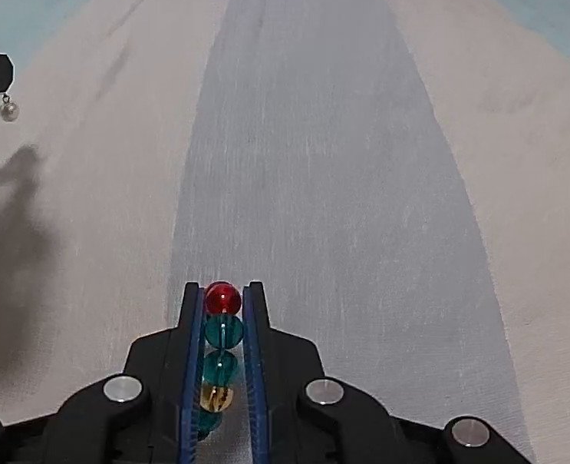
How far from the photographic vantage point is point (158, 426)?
0.227 ft

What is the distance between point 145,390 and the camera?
0.073 m

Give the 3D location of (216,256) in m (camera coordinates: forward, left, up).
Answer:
(0.210, 0.030, -0.011)

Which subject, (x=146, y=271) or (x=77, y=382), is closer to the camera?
(x=77, y=382)

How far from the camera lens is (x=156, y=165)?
9.57 inches

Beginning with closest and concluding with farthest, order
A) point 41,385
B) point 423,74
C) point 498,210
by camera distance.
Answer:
point 41,385 → point 498,210 → point 423,74

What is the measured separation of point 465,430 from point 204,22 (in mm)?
376

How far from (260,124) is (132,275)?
0.121 meters

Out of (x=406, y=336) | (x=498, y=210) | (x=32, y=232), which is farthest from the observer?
(x=498, y=210)

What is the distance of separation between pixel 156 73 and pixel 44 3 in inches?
9.68

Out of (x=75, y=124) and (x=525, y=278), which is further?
(x=75, y=124)

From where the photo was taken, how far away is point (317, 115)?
277 mm

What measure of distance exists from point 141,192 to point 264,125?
8.4 centimetres

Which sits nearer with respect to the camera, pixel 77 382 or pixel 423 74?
pixel 77 382

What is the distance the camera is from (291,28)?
0.359m

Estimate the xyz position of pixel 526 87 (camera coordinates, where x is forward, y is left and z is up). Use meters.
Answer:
(0.313, -0.186, 0.103)

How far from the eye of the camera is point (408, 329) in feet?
0.626

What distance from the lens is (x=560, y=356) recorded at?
18.1 centimetres

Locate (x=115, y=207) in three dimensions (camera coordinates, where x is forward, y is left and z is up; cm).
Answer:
(22.4, 8.4, 1.1)

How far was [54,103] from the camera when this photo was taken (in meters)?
0.280

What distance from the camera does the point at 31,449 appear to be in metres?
0.063

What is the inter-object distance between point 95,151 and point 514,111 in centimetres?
27.2

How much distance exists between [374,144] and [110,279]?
16.0 centimetres
